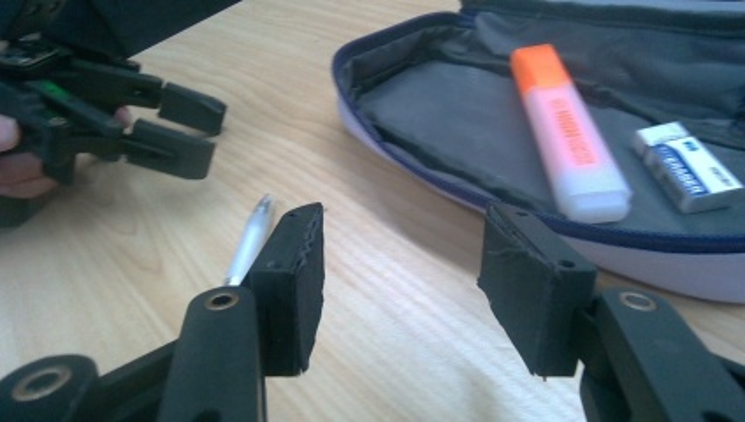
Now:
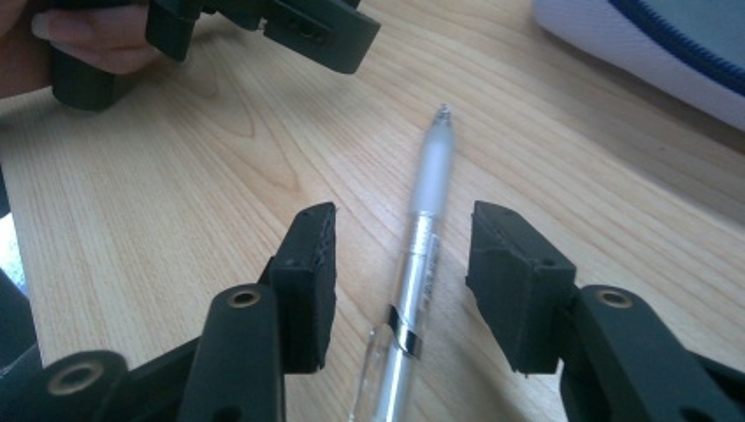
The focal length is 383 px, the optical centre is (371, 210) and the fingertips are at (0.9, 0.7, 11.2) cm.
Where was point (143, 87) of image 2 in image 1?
[55, 202]
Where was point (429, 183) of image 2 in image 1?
[242, 257]
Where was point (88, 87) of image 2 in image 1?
[3, 210]
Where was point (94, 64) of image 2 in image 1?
[5, 193]
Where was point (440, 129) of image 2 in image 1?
[258, 215]
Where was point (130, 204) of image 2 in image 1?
[31, 299]
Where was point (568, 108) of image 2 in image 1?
[357, 186]
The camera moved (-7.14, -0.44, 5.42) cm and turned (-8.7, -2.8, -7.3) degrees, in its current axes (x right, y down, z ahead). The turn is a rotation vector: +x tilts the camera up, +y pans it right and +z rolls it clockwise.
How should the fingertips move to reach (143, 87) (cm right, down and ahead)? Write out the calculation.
In image 1: (55, 202)
Lens distortion: small
Corrected for the turn = (55, 202) rotated by (8.7, 2.8, 7.3) degrees = (86, 106)
Shift in x = 86 - 143 = -57 px
Pixels from centre = 86 - 371 = -285 px
Depth = (focal length · move right - pixels from centre · move ahead) / shift = (383 · (-7.14) - (-285) · 5.42) / (-57) = (-2734.62 - (-1544.7)) / (-57) = -1189.92 / (-57) = 20.9 cm
Right of the camera ≈ -12.6 cm
Down from the camera ≈ -6.8 cm
Offset = (right, down, depth) - fingertips = (-12.6, -6.8, 20.9) - (0.9, 0.7, 11.2) = (-13.5, -7.5, 9.7) cm
Would the fingertips close on that exact spot? no
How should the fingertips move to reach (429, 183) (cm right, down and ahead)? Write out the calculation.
In image 1: (242, 257)
Lens distortion: small
Corrected for the turn = (242, 257) rotated by (8.7, 2.8, 7.3) degrees = (262, 183)
Shift in x = 262 - 429 = -167 px
Pixels from centre = 262 - 371 = -109 px
Depth = (focal length · move right - pixels from centre · move ahead) / shift = (383 · (-7.14) - (-109) · 5.42) / (-167) = (-2734.62 - (-590.78)) / (-167) = -2143.84 / (-167) = 12.8 cm
Right of the camera = (x - centre x) · depth / focal length = (429 - 371) · 12.8 / 383 = 1.9 cm
Down from the camera = (y - centre y) · depth / focal length = (183 - 210) · 12.8 / 383 = -0.9 cm
Offset = (right, down, depth) - fingertips = (1.9, -0.9, 12.8) - (0.9, 0.7, 11.2) = (1.0, -1.6, 1.6) cm
Would the fingertips close on that exact spot? no
